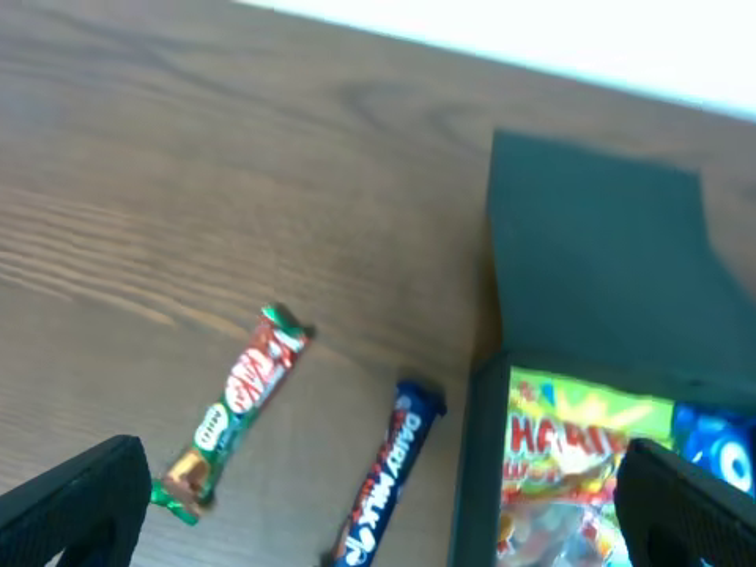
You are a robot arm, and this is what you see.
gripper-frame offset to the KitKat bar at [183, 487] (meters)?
0.116m left / 0.169m down / 0.147m forward

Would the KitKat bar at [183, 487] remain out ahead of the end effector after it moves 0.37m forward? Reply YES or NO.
NO

